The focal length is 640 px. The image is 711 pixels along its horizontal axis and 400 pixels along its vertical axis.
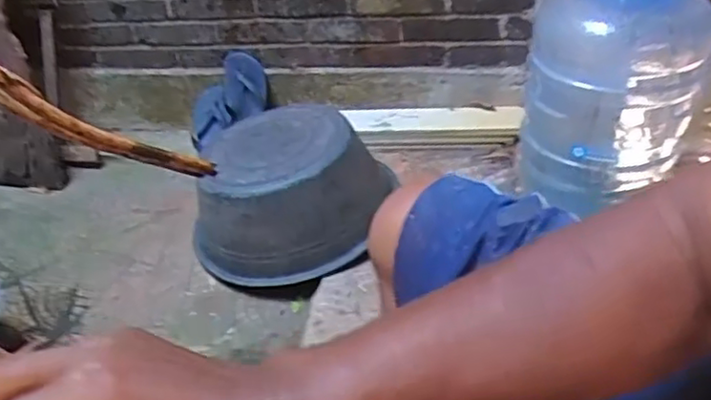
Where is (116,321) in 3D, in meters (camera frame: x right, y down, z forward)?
(-0.461, 0.235, 1.196)

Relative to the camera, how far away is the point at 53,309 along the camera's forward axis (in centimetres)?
121.6

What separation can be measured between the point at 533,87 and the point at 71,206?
1067mm

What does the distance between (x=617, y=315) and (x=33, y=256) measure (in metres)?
1.351

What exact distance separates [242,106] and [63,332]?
0.682 meters

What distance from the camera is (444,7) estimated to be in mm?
1420

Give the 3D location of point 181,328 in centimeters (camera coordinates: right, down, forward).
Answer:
(-32.9, 24.4, 118.5)

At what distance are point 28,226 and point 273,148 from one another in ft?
2.164

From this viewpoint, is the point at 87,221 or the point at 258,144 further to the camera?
the point at 87,221

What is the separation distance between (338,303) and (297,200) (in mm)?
203

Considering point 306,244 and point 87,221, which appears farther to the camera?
point 87,221

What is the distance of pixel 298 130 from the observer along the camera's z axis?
1.289 meters

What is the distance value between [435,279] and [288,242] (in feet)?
2.234

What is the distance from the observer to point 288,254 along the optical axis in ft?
3.941

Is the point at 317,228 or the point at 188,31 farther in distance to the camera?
the point at 188,31

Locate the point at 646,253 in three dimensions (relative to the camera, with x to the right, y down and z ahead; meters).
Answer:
(0.139, 0.026, 0.326)

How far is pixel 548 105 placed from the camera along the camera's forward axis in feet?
3.586

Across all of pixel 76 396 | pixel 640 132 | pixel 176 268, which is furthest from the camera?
pixel 176 268

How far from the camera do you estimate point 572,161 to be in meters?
1.122

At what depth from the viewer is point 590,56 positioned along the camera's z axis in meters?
0.995

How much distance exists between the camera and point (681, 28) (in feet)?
3.191

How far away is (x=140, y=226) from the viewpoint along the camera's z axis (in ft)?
4.710

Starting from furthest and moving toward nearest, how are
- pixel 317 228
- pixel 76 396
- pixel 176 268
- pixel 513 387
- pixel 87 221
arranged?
pixel 87 221 → pixel 176 268 → pixel 317 228 → pixel 513 387 → pixel 76 396
